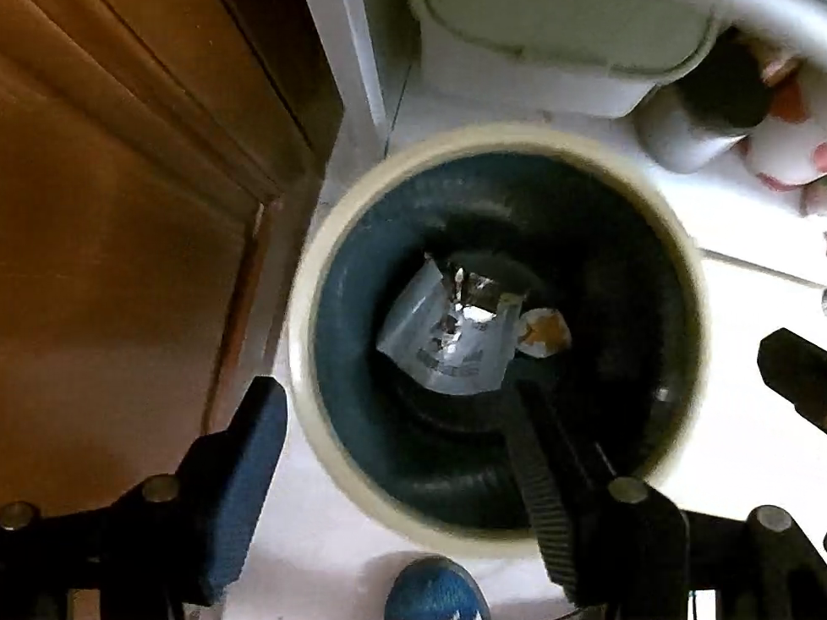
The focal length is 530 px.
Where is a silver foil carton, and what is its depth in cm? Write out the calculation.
Pixel: (446, 336)
Endpoints: (392, 302), (511, 359)
Apparent size = √((511 - 392)² + (359 - 302)²) = 132 px
Actual size ≈ 11.6 cm
Distance from the camera = focal length · actual size / apparent size = 530 · 11.6 / 132 = 46.6 cm
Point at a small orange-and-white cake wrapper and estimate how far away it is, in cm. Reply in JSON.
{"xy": [544, 331], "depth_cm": 44.6}
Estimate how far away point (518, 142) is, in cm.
29.5
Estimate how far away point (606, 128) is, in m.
0.43
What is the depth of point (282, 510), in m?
0.52
